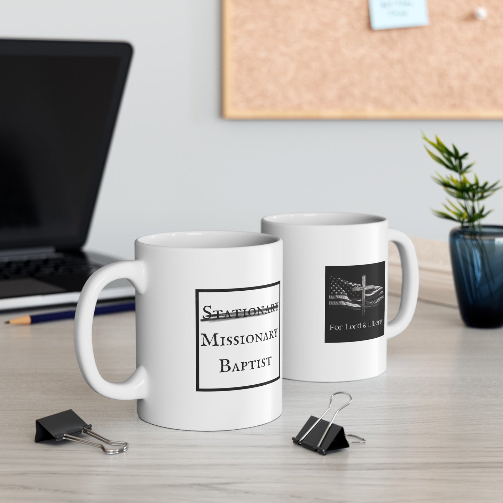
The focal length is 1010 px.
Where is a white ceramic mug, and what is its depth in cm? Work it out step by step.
Pixel: (196, 329)
Endpoints: (195, 429), (199, 233)
Size in pixels = √((199 - 195)² + (429 - 233)²) = 196 px
True size ≈ 10.4 cm
Distance = focal length · true size / size in pixels = 1010 · 10.4 / 196 = 53.6 cm
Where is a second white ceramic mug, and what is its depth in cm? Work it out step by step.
Pixel: (340, 292)
Endpoints: (338, 212), (340, 380)
Size in pixels = √((340 - 338)² + (380 - 212)²) = 168 px
True size ≈ 10.2 cm
Distance = focal length · true size / size in pixels = 1010 · 10.2 / 168 = 61.3 cm
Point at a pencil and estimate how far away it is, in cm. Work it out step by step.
Pixel: (68, 314)
Endpoints: (6, 322), (134, 306)
Size in pixels = √((134 - 6)² + (322 - 306)²) = 129 px
True size ≈ 9.7 cm
Distance = focal length · true size / size in pixels = 1010 · 9.7 / 129 = 75.9 cm
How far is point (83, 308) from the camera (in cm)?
53.0
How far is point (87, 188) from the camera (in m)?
1.023
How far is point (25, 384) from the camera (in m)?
0.617
